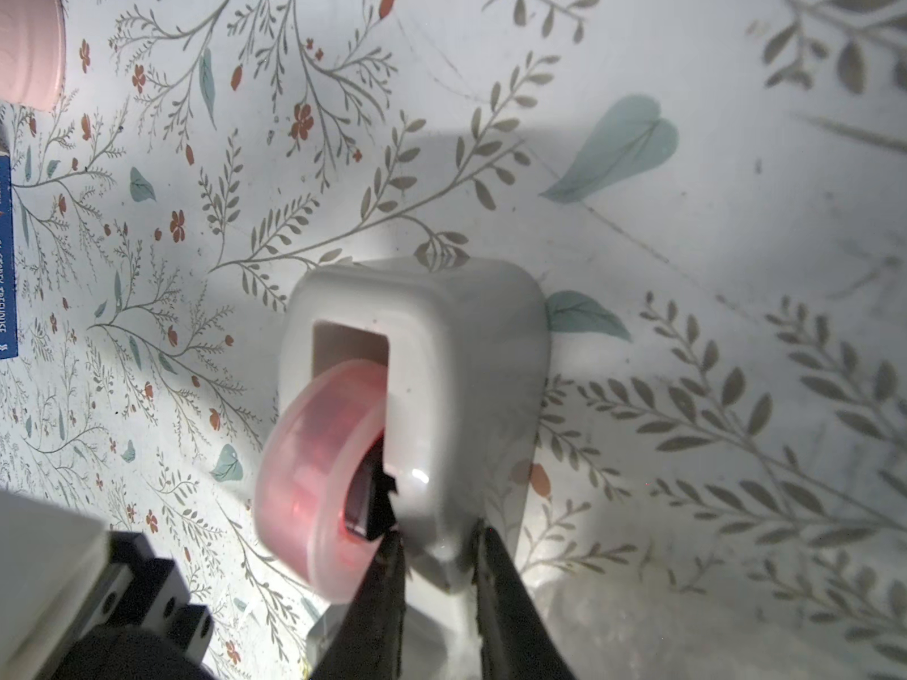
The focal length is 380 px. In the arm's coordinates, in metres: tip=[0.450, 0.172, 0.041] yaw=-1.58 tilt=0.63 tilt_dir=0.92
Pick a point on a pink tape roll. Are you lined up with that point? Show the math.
Pink tape roll: pixel (320, 483)
Spot straight below the gripper: (447, 551)
Gap right in the image ≈ -0.016 m
Gap up in the image ≈ 0.023 m
Image right, in the arm's axes = (cos(yaw), sin(yaw)) = (cos(-1.58), sin(-1.58)) = (-0.009, -1.000)
Image up, in the arm's axes = (-sin(yaw), cos(yaw)) = (1.000, -0.009)
Move = gap right * image right + gap up * image up = -0.016 * (-0.009, -1.000) + 0.023 * (1.000, -0.009) = (0.023, 0.016) m
New position = tip + move = (0.450, 0.172) + (0.023, 0.016) = (0.473, 0.188) m
Distance to move = sqrt(0.023^2 + 0.016^2) = 0.028 m
Lined up (within 0.02 m)? 0.028 >= 0.02, so no
